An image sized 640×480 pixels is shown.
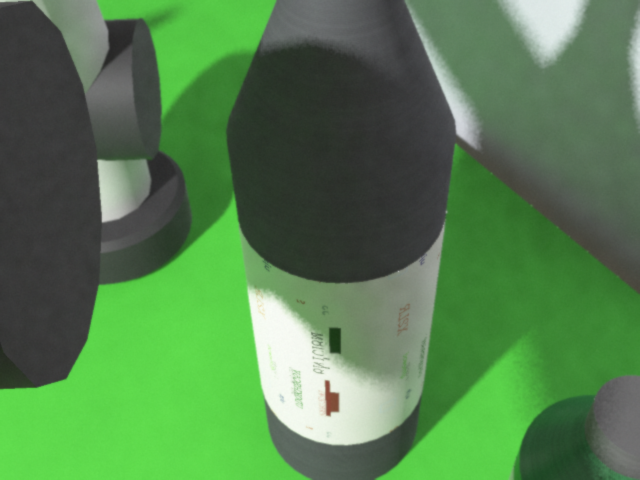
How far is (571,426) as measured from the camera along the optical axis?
26.7cm

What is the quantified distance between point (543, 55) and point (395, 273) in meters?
0.250

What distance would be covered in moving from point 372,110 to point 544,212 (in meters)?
0.324

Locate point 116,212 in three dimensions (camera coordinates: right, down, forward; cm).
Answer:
(-11.5, -1.6, 44.1)

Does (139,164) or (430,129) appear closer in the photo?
(430,129)

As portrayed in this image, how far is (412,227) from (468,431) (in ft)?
0.572

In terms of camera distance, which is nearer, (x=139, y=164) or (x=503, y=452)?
(x=503, y=452)

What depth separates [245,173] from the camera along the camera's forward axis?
243 mm

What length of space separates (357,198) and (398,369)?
0.334 ft

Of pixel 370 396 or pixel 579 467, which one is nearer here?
pixel 579 467

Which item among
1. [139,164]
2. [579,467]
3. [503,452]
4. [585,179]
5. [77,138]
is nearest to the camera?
[77,138]

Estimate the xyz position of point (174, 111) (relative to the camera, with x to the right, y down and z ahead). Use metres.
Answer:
(-0.106, -0.093, 0.567)

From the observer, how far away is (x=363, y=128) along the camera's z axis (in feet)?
0.734

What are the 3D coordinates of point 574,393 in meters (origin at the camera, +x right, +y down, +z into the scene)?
(0.130, 0.079, 0.400)

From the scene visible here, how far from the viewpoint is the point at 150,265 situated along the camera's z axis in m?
0.454

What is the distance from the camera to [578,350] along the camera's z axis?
41.8 centimetres

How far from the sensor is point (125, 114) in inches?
14.94

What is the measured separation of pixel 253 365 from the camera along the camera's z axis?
0.416 metres

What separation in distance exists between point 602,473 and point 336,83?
0.494ft

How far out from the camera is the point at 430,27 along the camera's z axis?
1.761 feet

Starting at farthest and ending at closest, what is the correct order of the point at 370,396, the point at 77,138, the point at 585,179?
the point at 585,179 > the point at 370,396 > the point at 77,138

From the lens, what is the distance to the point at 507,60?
484 mm
